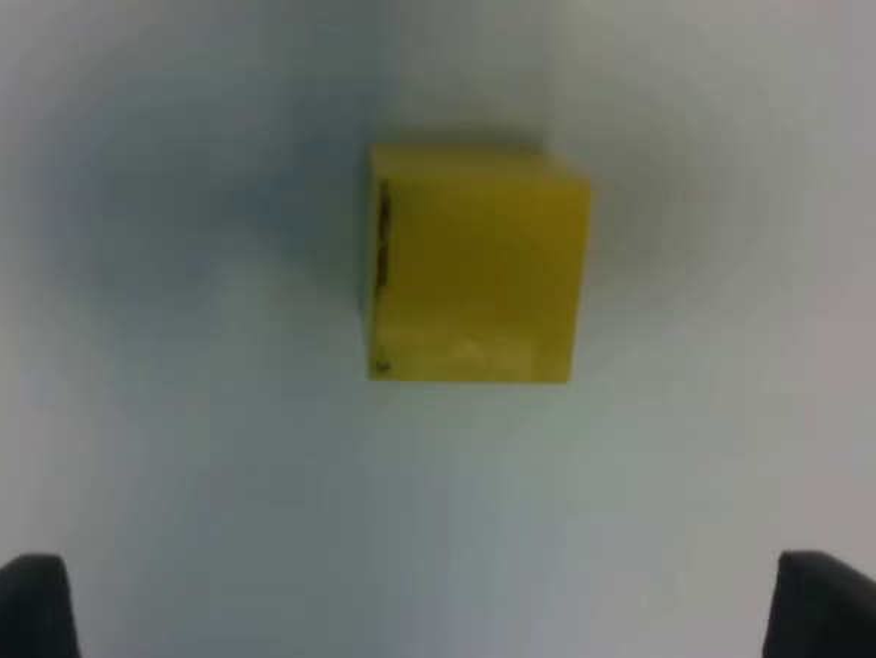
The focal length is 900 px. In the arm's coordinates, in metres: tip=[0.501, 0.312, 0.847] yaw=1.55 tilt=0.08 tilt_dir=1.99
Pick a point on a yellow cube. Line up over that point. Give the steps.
Yellow cube: pixel (475, 267)
Going straight down, the gripper lands at: (392, 358)
Gap right in the picture ~ 0.013 m
Gap up in the picture ~ 0.029 m
Picture right, in the arm's axes = (cos(yaw), sin(yaw)) = (cos(1.55), sin(1.55)) = (0.021, 1.000)
Picture up, in the arm's axes = (-sin(yaw), cos(yaw)) = (-1.000, 0.021)
Move = gap right * picture right + gap up * picture up = 0.013 * (0.021, 1.000) + 0.029 * (-1.000, 0.021) = (-0.029, 0.014) m
New position = tip + move = (0.501, 0.312) + (-0.029, 0.014) = (0.472, 0.326) m
Distance to move = sqrt((-0.029)**2 + 0.014**2) = 0.032 m
Already lined up (within 0.02 m)? 0.032 >= 0.02, so no
